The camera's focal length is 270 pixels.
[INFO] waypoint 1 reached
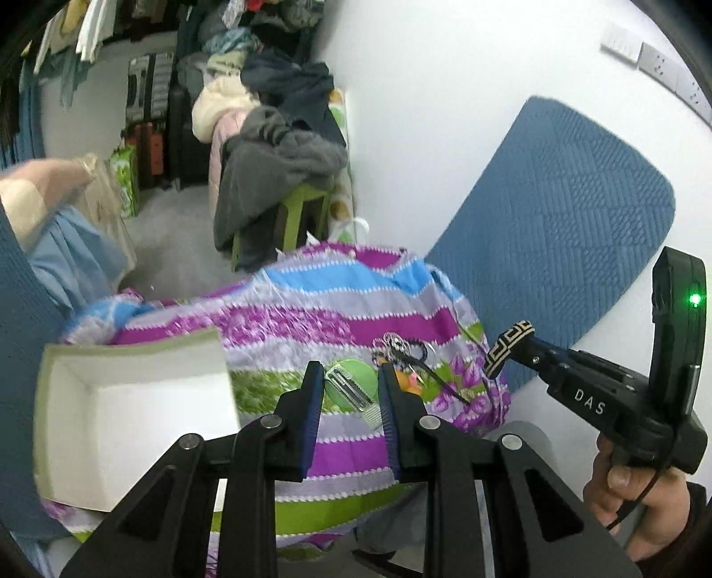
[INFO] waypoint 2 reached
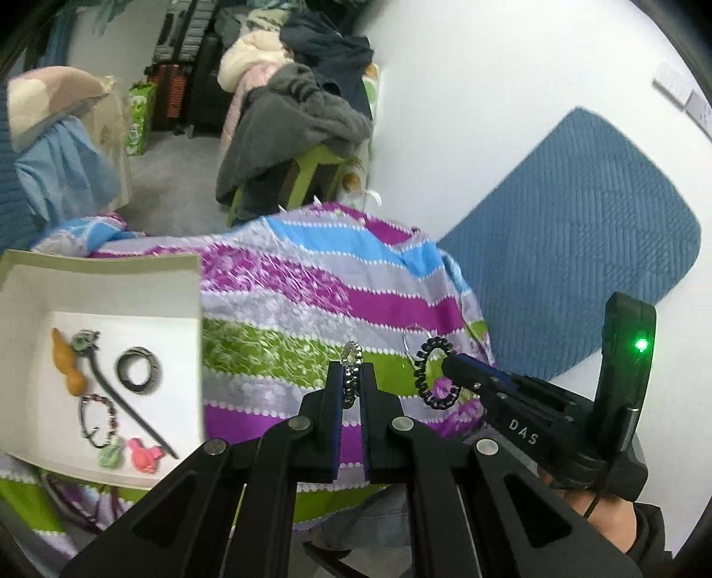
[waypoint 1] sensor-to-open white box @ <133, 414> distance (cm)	24.9
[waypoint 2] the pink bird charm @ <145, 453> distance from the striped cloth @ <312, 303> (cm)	27.5
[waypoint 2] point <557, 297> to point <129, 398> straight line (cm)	57.5
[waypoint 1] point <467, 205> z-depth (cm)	49.1
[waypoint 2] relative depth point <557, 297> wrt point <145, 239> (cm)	5.3
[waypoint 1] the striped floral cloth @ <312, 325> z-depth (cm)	43.1
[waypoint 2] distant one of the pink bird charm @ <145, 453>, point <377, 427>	pink bird charm @ <145, 453>
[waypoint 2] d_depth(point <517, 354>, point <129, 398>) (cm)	20.0
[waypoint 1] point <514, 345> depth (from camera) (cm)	14.9
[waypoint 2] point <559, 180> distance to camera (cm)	33.1
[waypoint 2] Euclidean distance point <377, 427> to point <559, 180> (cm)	49.4
